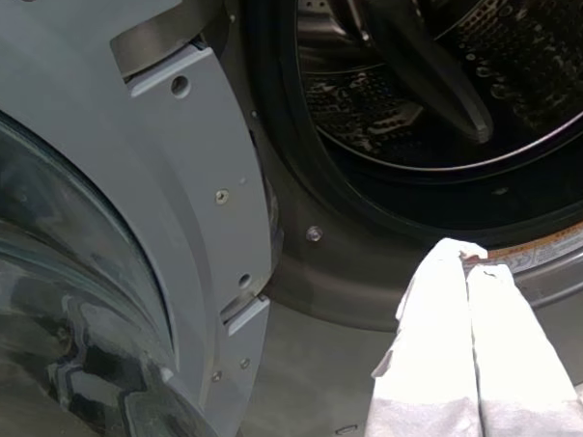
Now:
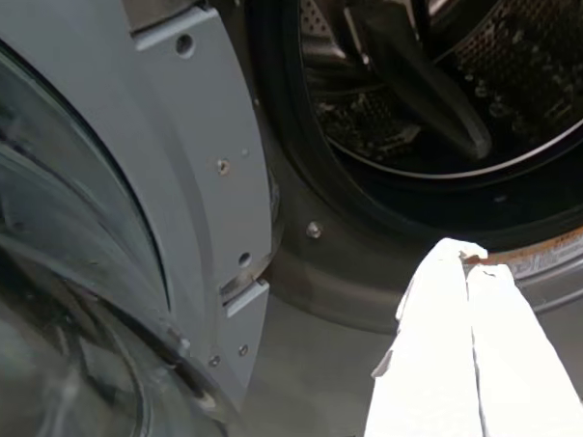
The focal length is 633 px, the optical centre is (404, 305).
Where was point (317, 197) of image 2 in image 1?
[316, 203]
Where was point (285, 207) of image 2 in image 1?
[284, 215]
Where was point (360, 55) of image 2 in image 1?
[359, 32]
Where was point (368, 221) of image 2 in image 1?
[367, 224]
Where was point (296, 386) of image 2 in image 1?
[298, 381]
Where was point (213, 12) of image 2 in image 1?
[208, 50]
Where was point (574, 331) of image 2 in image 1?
[573, 319]
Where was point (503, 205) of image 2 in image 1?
[503, 201]
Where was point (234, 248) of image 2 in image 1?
[233, 272]
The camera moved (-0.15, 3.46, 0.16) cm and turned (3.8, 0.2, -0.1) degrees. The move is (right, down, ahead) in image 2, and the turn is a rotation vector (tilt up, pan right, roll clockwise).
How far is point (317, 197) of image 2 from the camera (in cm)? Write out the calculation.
In image 1: (316, 203)
Lens distortion: small
Corrected for the turn = (316, 203) rotated by (-3.8, -0.2, 0.1) degrees = (315, 245)
Shift in y = 245 - 197 = 48 px
Pixels from centre = 245 - 305 = -60 px
Depth = (focal length × move down - pixels from centre × move ahead) / shift = (633 × 3.46 - (-60) × 0.16) / 48 = (2190.18 - (-9.6)) / 48 = 2199.78 / 48 = 45.8 cm
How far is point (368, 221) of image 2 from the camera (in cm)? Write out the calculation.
In image 1: (367, 224)
Lens distortion: small
Corrected for the turn = (367, 224) rotated by (-3.8, -0.2, 0.1) degrees = (365, 266)
Shift in y = 266 - 221 = 45 px
Pixels from centre = 266 - 305 = -39 px
Depth = (focal length × move down - pixels from centre × move ahead) / shift = (633 × 3.46 - (-39) × 0.16) / 45 = (2190.18 - (-6.24)) / 45 = 2196.42 / 45 = 48.8 cm
